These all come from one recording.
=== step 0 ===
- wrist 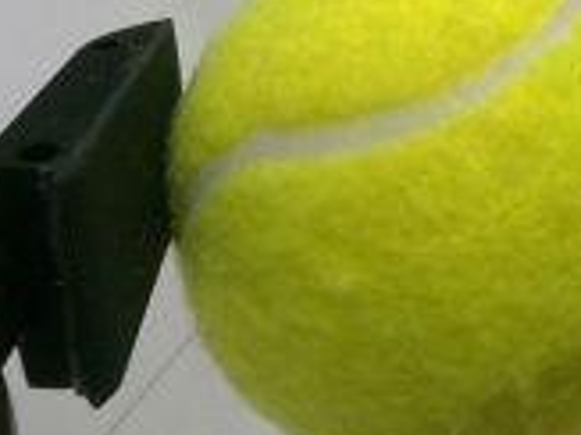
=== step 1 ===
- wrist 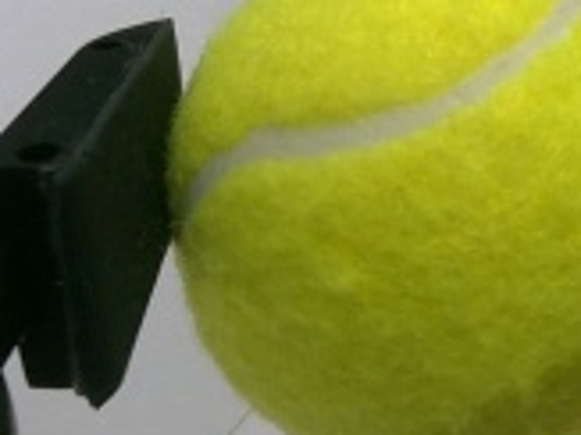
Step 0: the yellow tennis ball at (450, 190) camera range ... 73 millimeters
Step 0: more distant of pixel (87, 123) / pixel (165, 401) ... pixel (165, 401)
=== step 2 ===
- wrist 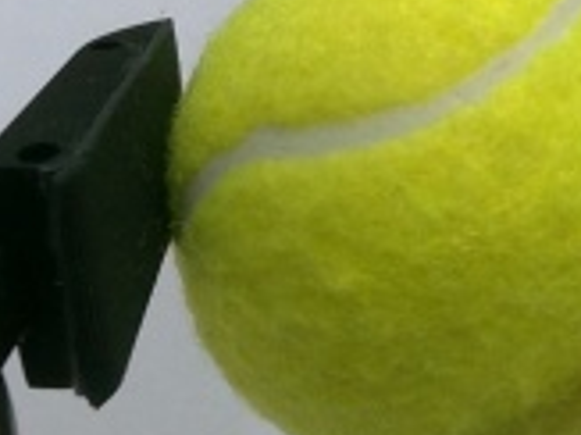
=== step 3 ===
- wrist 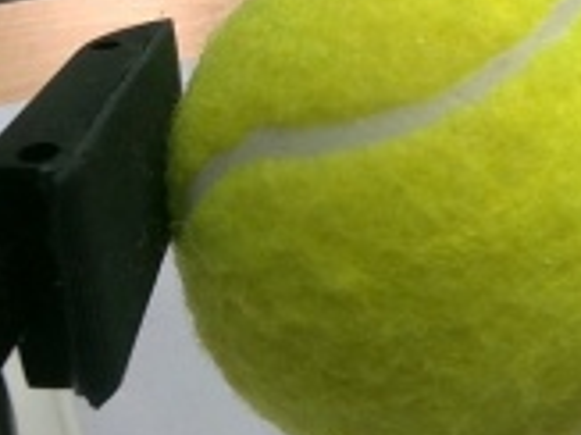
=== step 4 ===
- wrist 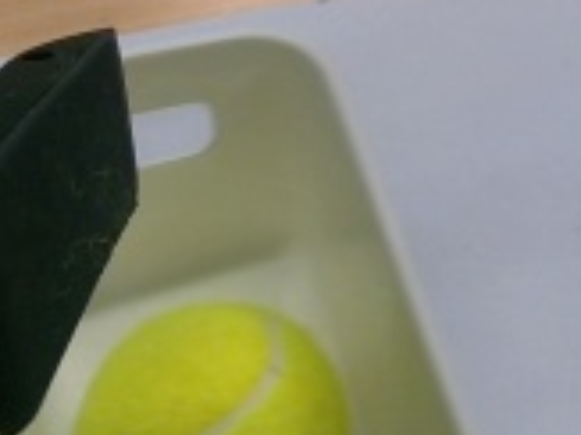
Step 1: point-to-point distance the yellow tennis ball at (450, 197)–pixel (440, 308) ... 11 millimeters
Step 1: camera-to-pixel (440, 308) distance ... 75 millimeters
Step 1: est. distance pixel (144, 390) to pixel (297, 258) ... 166 millimeters
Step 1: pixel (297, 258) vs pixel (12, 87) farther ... pixel (12, 87)
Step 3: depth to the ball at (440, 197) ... 72 millimeters
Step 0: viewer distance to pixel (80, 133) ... 80 millimeters
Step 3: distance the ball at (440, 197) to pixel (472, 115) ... 8 millimeters
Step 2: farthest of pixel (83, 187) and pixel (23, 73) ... pixel (23, 73)
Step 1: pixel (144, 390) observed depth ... 234 millimeters
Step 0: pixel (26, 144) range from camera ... 79 millimeters
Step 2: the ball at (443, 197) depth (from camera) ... 71 millimeters
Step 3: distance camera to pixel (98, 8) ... 420 millimeters
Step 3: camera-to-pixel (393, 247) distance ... 74 millimeters
